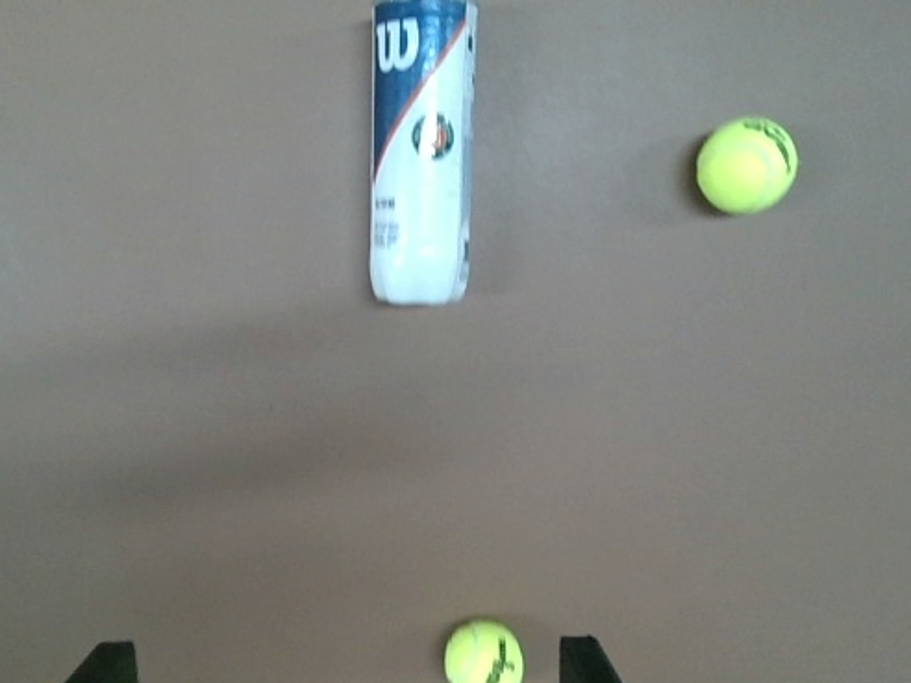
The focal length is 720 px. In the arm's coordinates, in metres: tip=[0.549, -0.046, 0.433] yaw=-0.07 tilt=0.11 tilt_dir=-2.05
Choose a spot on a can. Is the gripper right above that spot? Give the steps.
Can: at (423, 23)
Spot straight below the gripper: (402, 343)
Error right in the image ~ 0.019 m
Error up in the image ~ 0.228 m
Image right, in the arm's axes = (cos(yaw), sin(yaw)) = (cos(-0.07), sin(-0.07)) = (0.998, -0.070)
Image up, in the arm's axes = (-sin(yaw), cos(yaw)) = (0.070, 0.998)
Move = error right * image right + error up * image up = 0.019 * (0.998, -0.070) + 0.228 * (0.070, 0.998) = (0.035, 0.226) m
Goal = tip + move = (0.549, -0.046) + (0.035, 0.226) = (0.584, 0.180) m
Distance to move = sqrt(0.035**2 + 0.226**2) = 0.229 m
Lined up (within 0.02 m)? 0.229 >= 0.02, so no
